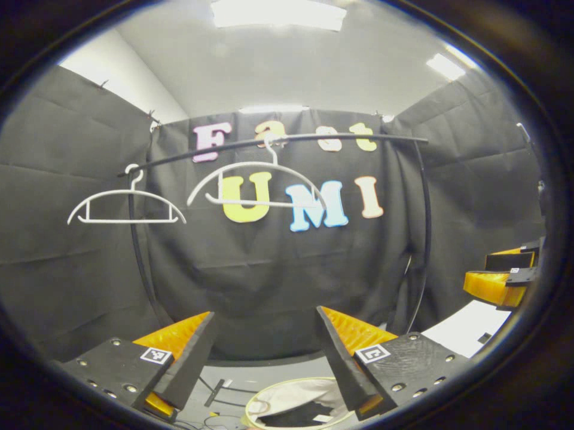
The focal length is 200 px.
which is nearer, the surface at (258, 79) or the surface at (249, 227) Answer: The surface at (249, 227)
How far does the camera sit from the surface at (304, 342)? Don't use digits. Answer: One hundred thirteen centimetres
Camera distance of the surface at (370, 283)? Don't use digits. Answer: One hundred twenty-four centimetres
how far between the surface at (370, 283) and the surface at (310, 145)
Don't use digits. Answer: One hundred eighteen centimetres
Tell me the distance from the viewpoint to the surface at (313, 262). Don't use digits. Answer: One hundred seventeen centimetres
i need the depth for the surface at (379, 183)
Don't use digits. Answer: One hundred twenty-one centimetres
